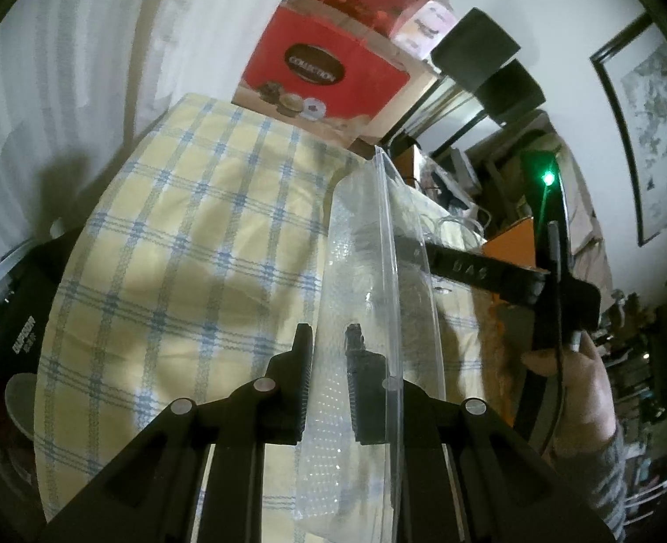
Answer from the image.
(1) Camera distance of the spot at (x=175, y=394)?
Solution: 10.9 centimeters.
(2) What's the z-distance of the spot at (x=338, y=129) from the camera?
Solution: 50.7 centimeters.
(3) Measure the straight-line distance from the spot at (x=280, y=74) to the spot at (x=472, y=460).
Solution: 55.0 centimeters.
